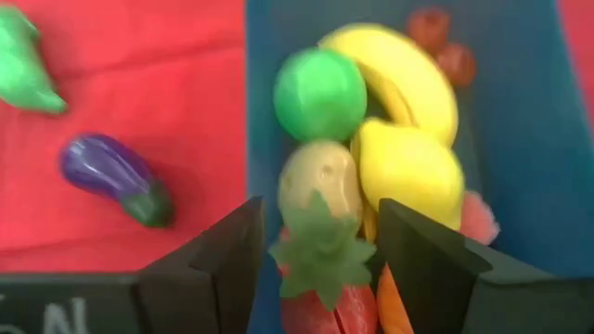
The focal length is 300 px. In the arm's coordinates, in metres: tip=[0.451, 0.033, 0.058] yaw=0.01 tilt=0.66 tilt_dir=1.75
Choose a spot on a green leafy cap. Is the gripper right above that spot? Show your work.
Green leafy cap: at (324, 277)
Where the gripper would land: (325, 218)
Offset right in the picture ≈ -0.001 m
Offset up in the picture ≈ -0.022 m
Picture right, in the arm's axes = (cos(yaw), sin(yaw)) = (cos(0.01), sin(0.01)) = (1.000, 0.010)
Picture up, in the arm's axes = (-sin(yaw), cos(yaw)) = (-0.010, 1.000)
Move = offset right × picture right + offset up × picture up = -0.001 × (1.000, 0.010) + (-0.022) × (-0.010, 1.000) = (-0.001, -0.022) m
Goal = tip + move = (0.451, 0.033) + (-0.001, -0.022) = (0.450, 0.011) m
Length of the move = √((-0.001)² + (-0.022)²) = 0.022 m
Lined up (within 0.02 m)? 0.022 ≥ 0.02, so no
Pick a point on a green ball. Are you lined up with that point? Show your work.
Green ball: at (319, 95)
Where the gripper would land: (325, 218)
Offset right in the picture ≈ -0.001 m
Offset up in the picture ≈ 0.060 m
Picture right, in the arm's axes = (cos(yaw), sin(yaw)) = (cos(0.01), sin(0.01)) = (1.000, 0.010)
Picture up, in the arm's axes = (-sin(yaw), cos(yaw)) = (-0.010, 1.000)
Move = offset right × picture right + offset up × picture up = -0.001 × (1.000, 0.010) + 0.060 × (-0.010, 1.000) = (-0.002, 0.060) m
Goal = tip + move = (0.451, 0.033) + (-0.002, 0.060) = (0.449, 0.093) m
Length of the move = √((-0.002)² + 0.060²) = 0.060 m
Lined up (within 0.02 m)? 0.060 ≥ 0.02, so no
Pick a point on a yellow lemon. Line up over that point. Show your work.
Yellow lemon: at (407, 167)
Where the gripper would land: (325, 218)
Offset right in the picture ≈ 0.036 m
Offset up in the picture ≈ 0.024 m
Picture right, in the arm's axes = (cos(yaw), sin(yaw)) = (cos(0.01), sin(0.01)) = (1.000, 0.010)
Picture up, in the arm's axes = (-sin(yaw), cos(yaw)) = (-0.010, 1.000)
Move = offset right × picture right + offset up × picture up = 0.036 × (1.000, 0.010) + 0.024 × (-0.010, 1.000) = (0.036, 0.024) m
Goal = tip + move = (0.451, 0.033) + (0.036, 0.024) = (0.487, 0.057) m
Length of the move = √(0.036² + 0.024²) = 0.043 m
Lined up to begin with (within 0.02 m)? 0.043 ≥ 0.02, so no
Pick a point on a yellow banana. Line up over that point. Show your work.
Yellow banana: at (407, 75)
Where the gripper would land: (325, 218)
Offset right in the picture ≈ 0.043 m
Offset up in the picture ≈ 0.075 m
Picture right, in the arm's axes = (cos(yaw), sin(yaw)) = (cos(0.01), sin(0.01)) = (1.000, 0.010)
Picture up, in the arm's axes = (-sin(yaw), cos(yaw)) = (-0.010, 1.000)
Move = offset right × picture right + offset up × picture up = 0.043 × (1.000, 0.010) + 0.075 × (-0.010, 1.000) = (0.042, 0.075) m
Goal = tip + move = (0.451, 0.033) + (0.042, 0.075) = (0.493, 0.108) m
Length of the move = √(0.042² + 0.075²) = 0.086 m
Lined up to begin with (within 0.02 m)? 0.086 ≥ 0.02, so no
